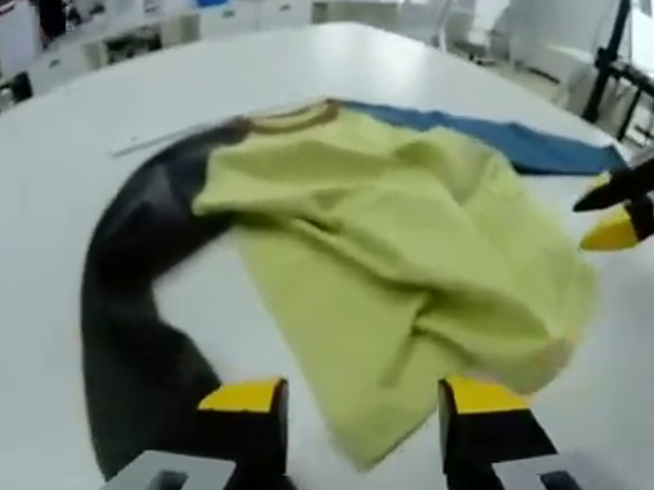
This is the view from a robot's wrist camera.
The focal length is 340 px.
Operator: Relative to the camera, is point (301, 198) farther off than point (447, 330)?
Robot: yes
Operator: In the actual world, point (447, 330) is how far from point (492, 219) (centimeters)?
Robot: It's about 12 cm.
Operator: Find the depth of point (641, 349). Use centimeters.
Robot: It's roughly 16 cm from the lens.
